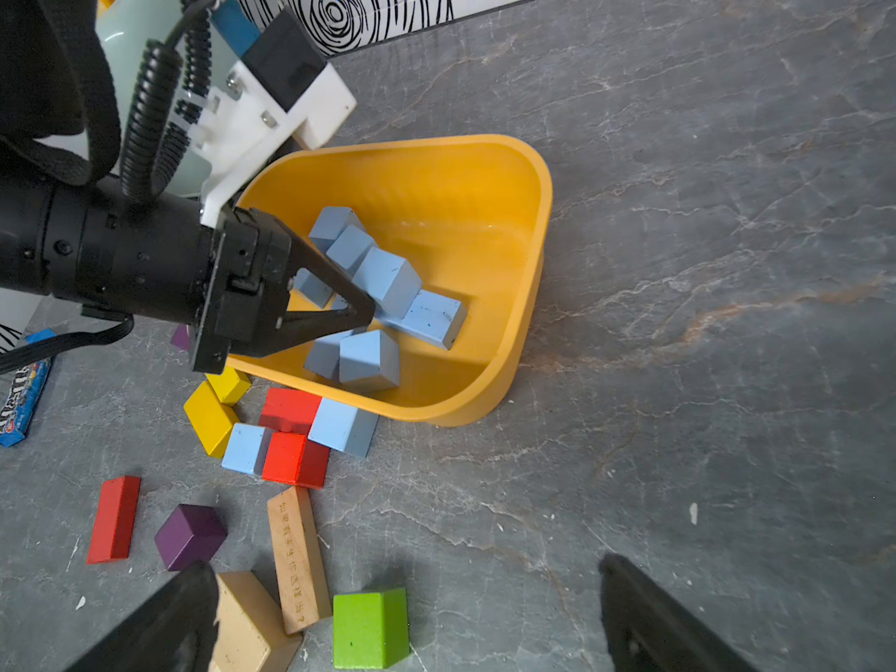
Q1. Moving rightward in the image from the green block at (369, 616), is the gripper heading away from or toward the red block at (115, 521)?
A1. Away from

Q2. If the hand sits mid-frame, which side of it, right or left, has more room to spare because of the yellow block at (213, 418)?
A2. Right

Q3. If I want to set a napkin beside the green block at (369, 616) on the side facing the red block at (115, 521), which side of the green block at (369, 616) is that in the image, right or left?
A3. Left

